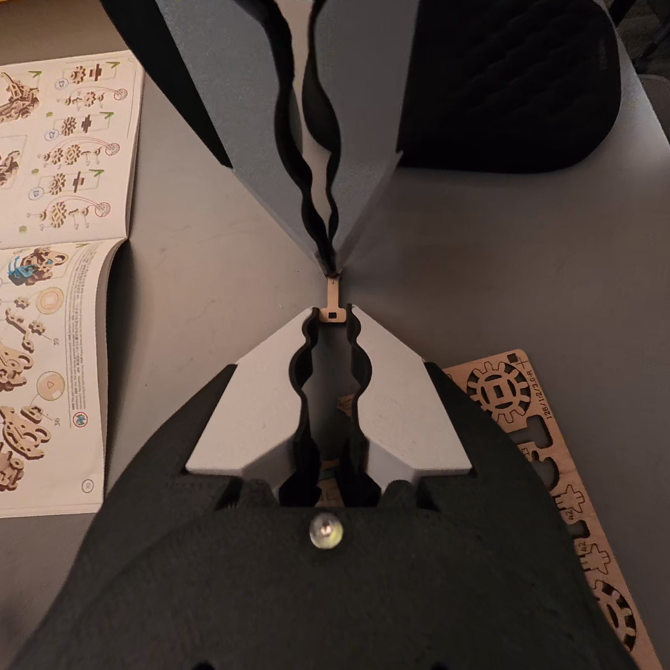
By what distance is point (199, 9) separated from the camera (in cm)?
6.8

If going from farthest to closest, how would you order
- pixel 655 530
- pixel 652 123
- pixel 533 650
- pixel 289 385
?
pixel 652 123 > pixel 655 530 > pixel 289 385 > pixel 533 650

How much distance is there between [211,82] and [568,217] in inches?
7.36

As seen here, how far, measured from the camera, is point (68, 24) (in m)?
0.21

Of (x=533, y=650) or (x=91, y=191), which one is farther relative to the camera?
(x=91, y=191)

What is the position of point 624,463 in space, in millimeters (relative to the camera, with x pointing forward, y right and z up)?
(132, 136, -61)

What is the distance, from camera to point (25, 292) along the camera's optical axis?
0.15m

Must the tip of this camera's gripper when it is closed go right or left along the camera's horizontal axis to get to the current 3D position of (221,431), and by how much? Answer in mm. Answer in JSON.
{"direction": "left", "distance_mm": 29}

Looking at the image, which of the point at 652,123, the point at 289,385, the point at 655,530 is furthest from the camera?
the point at 652,123

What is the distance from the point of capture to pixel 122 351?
158 mm

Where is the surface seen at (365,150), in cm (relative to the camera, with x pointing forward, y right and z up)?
(9.2, 1.0, 6.0)

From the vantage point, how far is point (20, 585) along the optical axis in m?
0.14

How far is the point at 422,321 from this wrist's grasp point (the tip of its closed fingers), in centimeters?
4.8

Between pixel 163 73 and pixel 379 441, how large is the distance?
116 millimetres

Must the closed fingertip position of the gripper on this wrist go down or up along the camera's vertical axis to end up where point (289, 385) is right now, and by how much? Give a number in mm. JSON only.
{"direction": "down", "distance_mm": 30}

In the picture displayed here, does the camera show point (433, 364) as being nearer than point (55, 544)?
Yes

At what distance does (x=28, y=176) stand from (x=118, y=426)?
179 millimetres

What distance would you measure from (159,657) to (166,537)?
1.5 centimetres

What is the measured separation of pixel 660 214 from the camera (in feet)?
0.52

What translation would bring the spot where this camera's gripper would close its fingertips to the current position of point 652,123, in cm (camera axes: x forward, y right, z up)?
(1.7, 19.3, 11.4)

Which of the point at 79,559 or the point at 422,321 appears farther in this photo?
the point at 422,321

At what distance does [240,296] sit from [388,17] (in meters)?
0.13

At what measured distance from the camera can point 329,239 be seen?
0.414 ft

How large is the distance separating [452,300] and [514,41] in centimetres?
15.9

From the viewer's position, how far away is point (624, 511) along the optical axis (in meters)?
0.13

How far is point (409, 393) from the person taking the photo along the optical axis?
8.3 centimetres

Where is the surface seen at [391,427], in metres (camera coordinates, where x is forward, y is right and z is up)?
(0.073, 0.015, -0.024)
